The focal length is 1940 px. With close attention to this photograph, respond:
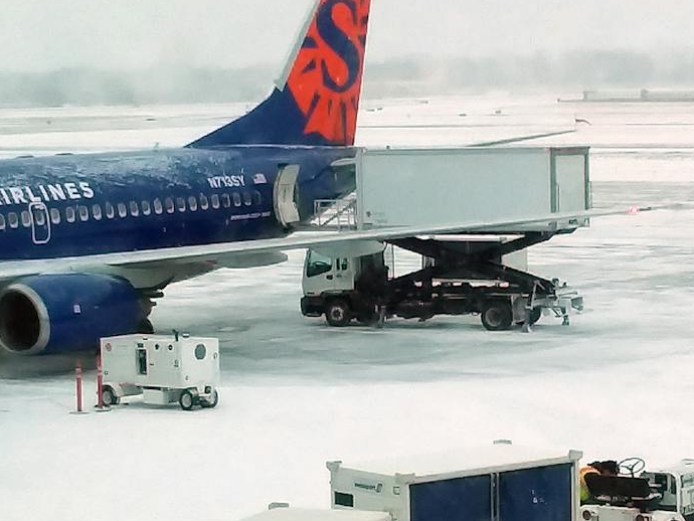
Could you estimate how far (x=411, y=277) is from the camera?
47.2 metres

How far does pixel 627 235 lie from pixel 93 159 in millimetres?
32452

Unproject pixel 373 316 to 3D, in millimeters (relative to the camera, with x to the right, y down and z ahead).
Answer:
(639, 1337, 46453)

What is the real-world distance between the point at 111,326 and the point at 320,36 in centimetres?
1565

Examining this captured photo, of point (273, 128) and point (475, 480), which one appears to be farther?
point (273, 128)

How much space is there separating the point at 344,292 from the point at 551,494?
26.0 metres

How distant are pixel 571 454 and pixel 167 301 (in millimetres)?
32321

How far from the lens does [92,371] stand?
39.1 metres

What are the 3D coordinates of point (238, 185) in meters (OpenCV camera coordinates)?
(-2.63, -1.82, 47.39)

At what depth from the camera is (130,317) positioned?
38.8 m

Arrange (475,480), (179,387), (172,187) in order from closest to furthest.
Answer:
(475,480)
(179,387)
(172,187)

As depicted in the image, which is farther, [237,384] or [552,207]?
[552,207]

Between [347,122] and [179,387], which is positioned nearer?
[179,387]

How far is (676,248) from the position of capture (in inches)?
2563

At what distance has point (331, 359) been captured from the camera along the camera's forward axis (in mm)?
40029

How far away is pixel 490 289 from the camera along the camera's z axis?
46012 millimetres

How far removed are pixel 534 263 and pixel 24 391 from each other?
3000 cm

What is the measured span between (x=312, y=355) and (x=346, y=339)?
9.94ft

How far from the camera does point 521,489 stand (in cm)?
2081

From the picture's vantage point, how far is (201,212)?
1810 inches

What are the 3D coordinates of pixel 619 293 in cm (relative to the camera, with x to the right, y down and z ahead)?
(738, 88, 5248)

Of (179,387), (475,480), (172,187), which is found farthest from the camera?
(172,187)

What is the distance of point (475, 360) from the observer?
3949cm
